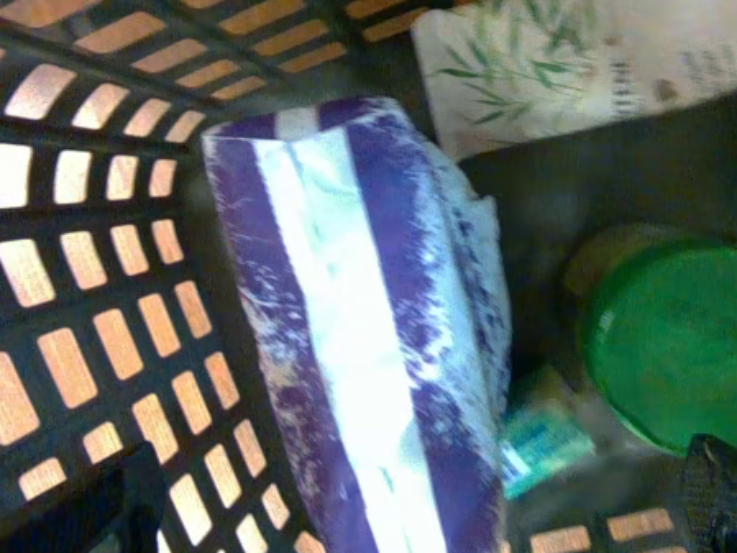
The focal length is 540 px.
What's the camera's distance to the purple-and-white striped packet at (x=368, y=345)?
Roughly 133mm
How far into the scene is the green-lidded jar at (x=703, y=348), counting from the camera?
Roughly 150mm
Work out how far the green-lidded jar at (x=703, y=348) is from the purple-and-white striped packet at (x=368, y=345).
Roughly 102mm
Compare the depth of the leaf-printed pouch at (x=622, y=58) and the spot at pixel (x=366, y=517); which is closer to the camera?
The spot at pixel (x=366, y=517)
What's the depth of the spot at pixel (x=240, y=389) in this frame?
Roughly 261mm
